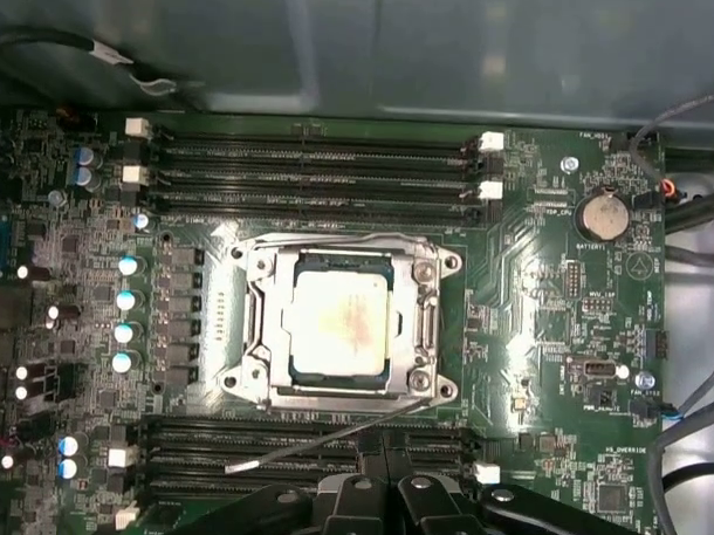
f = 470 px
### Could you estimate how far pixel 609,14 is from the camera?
5.2 inches

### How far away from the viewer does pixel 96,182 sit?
7.9 inches

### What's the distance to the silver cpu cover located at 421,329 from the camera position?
7.7 inches

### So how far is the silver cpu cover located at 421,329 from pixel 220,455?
4.0 inches

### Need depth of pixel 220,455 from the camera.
7.7 inches

